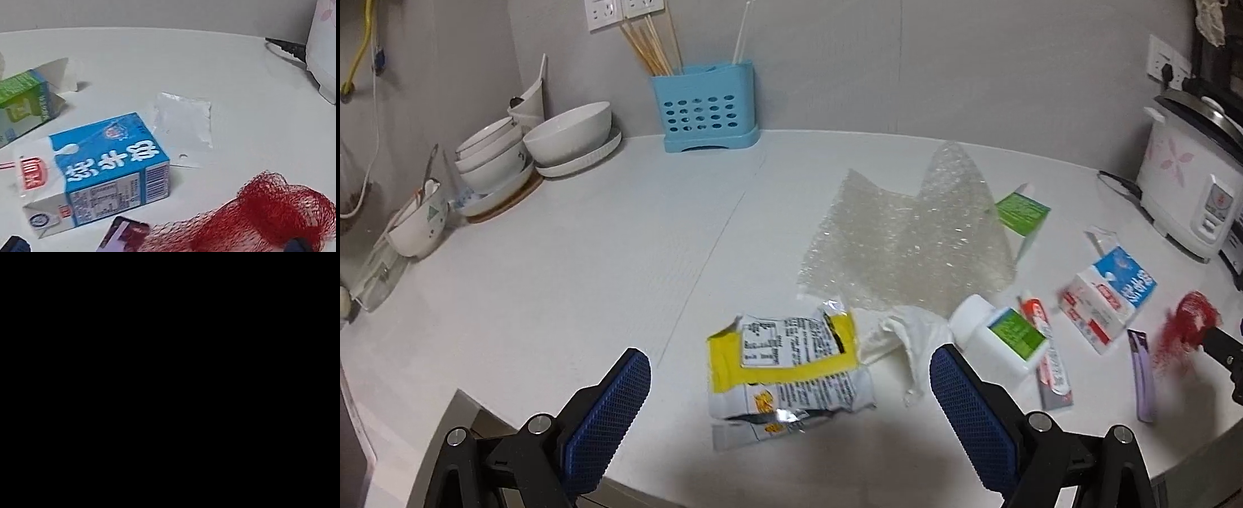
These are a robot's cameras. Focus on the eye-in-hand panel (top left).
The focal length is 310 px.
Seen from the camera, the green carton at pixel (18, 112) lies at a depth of 10.7 inches.
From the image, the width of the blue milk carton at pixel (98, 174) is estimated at 4.0 inches.
